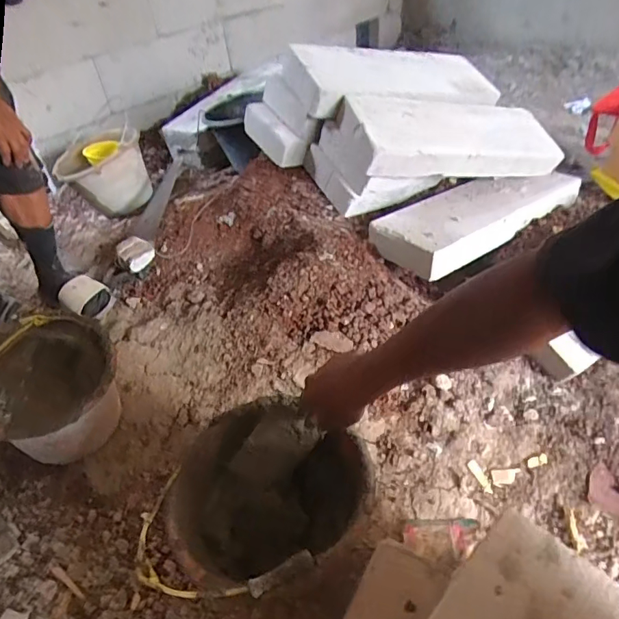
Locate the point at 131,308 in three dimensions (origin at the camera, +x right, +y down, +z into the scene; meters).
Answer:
(-0.422, -0.002, 1.121)

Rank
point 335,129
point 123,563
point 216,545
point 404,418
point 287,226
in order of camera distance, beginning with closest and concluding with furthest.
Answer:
1. point 216,545
2. point 123,563
3. point 404,418
4. point 335,129
5. point 287,226

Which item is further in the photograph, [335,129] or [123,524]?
[335,129]

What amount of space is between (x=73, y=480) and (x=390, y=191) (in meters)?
0.873

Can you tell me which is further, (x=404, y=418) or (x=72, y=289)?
(x=72, y=289)

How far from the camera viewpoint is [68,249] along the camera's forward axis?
1.335 metres

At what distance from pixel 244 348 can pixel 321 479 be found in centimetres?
36.3

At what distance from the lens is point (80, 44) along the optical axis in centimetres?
137.4

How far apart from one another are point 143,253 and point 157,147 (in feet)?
2.288

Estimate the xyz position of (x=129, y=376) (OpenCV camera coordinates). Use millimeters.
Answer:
(-376, 141, 988)

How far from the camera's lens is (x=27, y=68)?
4.404 feet

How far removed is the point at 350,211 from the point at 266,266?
0.237 metres

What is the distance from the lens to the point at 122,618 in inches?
27.18

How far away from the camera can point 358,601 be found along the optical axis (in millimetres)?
618

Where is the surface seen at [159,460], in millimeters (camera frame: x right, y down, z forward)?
(-276, 279, 874)

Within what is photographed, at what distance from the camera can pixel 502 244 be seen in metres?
1.119

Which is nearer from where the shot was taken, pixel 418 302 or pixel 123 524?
pixel 123 524

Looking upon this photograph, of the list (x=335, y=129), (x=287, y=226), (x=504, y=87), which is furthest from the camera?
(x=504, y=87)

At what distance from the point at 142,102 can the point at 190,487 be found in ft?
4.582

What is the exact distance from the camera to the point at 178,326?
1046mm

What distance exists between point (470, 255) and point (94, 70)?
1246 mm

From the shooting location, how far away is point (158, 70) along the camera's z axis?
1579 millimetres

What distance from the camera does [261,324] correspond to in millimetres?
985
